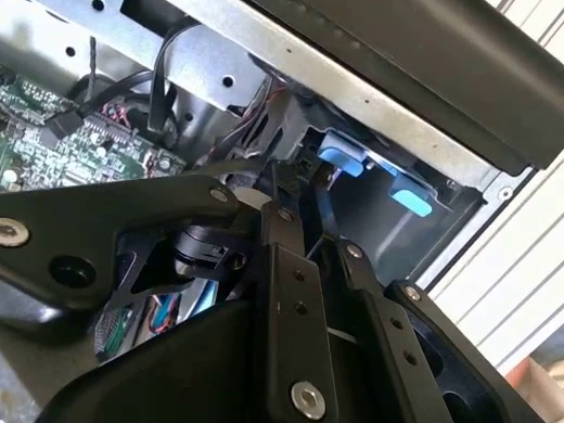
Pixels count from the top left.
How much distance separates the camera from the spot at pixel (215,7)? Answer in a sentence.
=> The distance between the lens and the spot at pixel (215,7) is 11.7 centimeters.
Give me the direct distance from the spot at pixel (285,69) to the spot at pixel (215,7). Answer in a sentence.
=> The spot at pixel (215,7) lies at a distance from the spot at pixel (285,69) of about 2.6 centimeters.
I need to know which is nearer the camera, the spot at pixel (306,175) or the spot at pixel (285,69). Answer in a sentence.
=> Out of the spot at pixel (306,175) and the spot at pixel (285,69), closest to the camera is the spot at pixel (285,69).
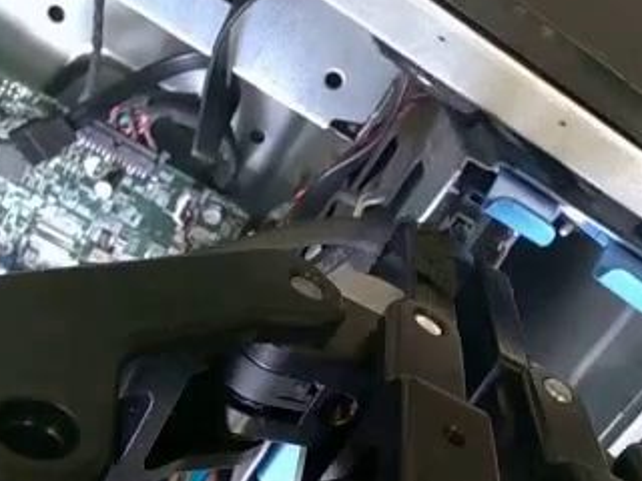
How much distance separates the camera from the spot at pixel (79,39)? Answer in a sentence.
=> The distance between the lens and the spot at pixel (79,39) is 31.3 centimeters.
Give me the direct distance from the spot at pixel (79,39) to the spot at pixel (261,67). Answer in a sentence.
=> The spot at pixel (261,67) lies at a distance from the spot at pixel (79,39) of about 12.0 centimeters.
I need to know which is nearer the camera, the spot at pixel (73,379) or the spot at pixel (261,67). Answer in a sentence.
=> Out of the spot at pixel (73,379) and the spot at pixel (261,67), closest to the camera is the spot at pixel (73,379).
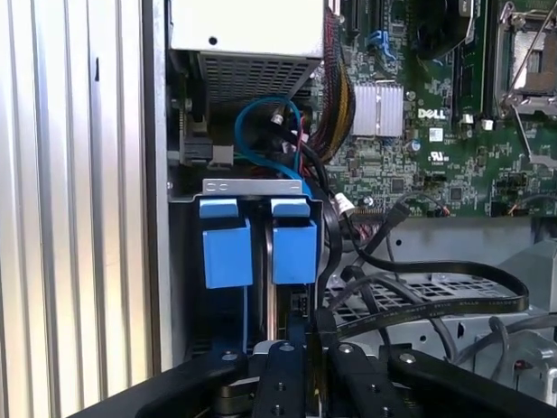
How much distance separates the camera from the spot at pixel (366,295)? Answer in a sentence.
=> The distance between the lens and the spot at pixel (366,295) is 23.6 centimeters.
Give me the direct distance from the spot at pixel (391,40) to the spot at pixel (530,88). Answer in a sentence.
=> The spot at pixel (530,88) lies at a distance from the spot at pixel (391,40) of about 14.0 centimeters.
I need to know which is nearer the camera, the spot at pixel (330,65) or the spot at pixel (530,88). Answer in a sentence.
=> Out of the spot at pixel (330,65) and the spot at pixel (530,88), closest to the camera is the spot at pixel (330,65).
